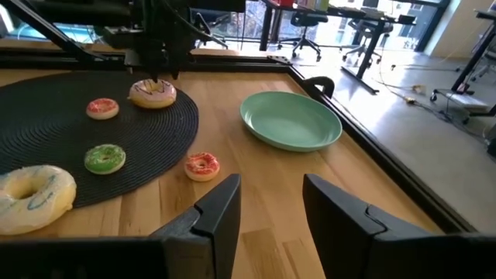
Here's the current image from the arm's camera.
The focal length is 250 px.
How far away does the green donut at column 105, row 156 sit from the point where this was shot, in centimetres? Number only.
33.4
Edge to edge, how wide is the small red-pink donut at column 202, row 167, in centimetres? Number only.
4.8
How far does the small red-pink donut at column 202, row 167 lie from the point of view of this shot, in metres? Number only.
0.351
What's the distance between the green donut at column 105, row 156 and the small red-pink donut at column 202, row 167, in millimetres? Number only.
129
